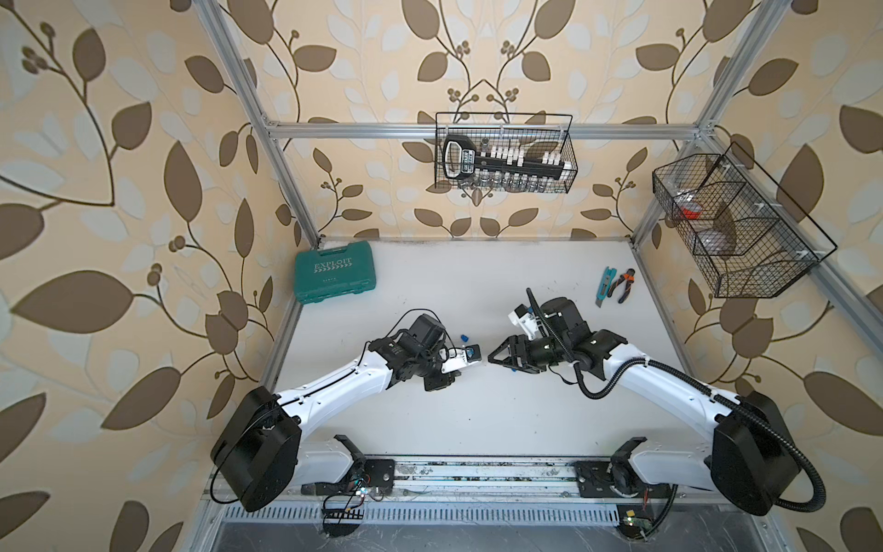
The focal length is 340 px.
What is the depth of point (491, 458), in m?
0.780
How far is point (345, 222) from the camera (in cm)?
120.9
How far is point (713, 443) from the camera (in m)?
0.431
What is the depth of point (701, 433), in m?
0.463
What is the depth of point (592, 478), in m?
0.748
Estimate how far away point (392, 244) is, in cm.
122.0
